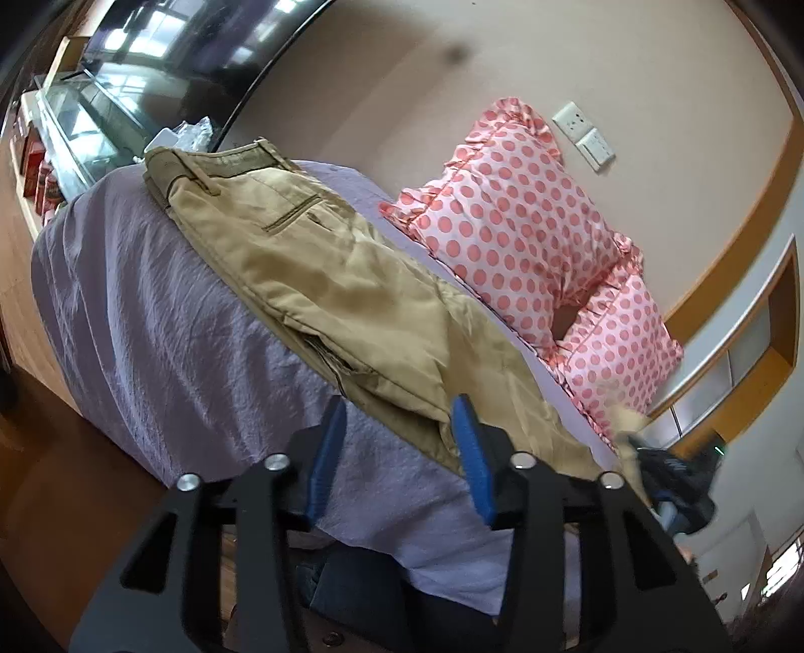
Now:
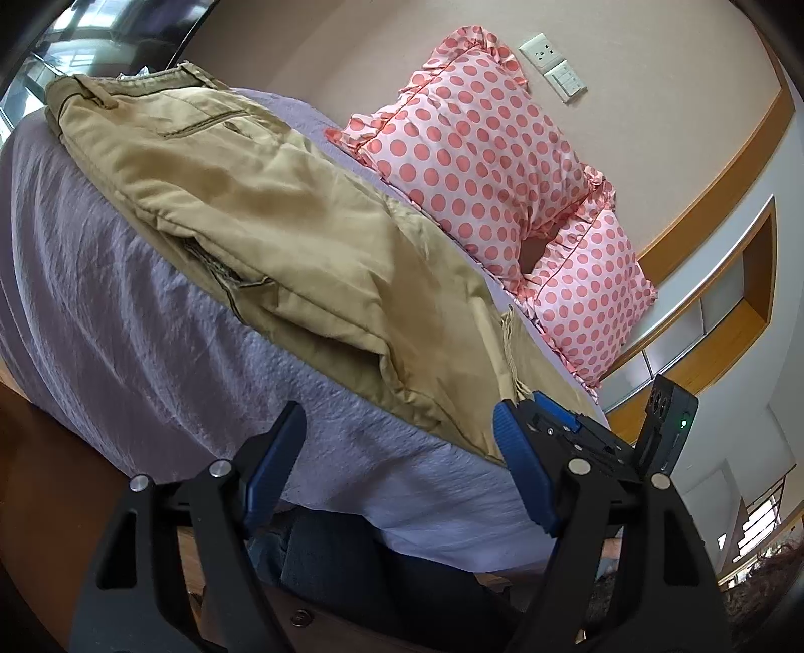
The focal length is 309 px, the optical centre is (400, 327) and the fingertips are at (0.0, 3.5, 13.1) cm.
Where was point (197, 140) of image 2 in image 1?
[292, 234]
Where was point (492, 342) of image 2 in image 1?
[522, 408]
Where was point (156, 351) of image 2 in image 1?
[258, 406]
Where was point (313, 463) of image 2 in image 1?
[370, 501]
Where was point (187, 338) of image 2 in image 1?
[289, 400]
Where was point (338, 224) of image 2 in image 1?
[405, 314]
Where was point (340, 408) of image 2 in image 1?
[404, 459]
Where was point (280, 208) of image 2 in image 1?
[364, 304]
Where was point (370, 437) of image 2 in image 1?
[423, 482]
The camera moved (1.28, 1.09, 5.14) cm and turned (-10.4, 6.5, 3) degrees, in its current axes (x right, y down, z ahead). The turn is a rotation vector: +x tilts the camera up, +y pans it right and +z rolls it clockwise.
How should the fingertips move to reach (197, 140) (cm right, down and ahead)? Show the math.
Match in image 1: (292, 234)
Lens distortion: too large to triangulate
Estimated depth: about 11.6 cm
Right of the camera: about -10.9 cm
Down from the camera: about -10.1 cm
From the fingertips = (right, down, depth) - fingertips = (-10.9, -10.1, 11.6) - (0.0, 3.5, 13.1) = (-10.9, -13.6, -1.5) cm
Between the fingers? no
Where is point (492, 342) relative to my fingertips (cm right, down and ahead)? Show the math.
Match in image 1: (522, 408)
Lens distortion: small
With the camera's turn undone = (522, 408) rotated by (10.4, -6.5, -3) degrees = (483, 343)
Shift in x = 483 - 492 = -9 px, too small to triangulate
Estimated depth: about 29.1 cm
Right of the camera: about 9.0 cm
Down from the camera: about 1.4 cm
From the fingertips = (right, down, depth) - fingertips = (9.0, 1.4, 29.1) - (0.0, 3.5, 13.1) = (9.0, -2.1, 16.0) cm
Between the fingers? no
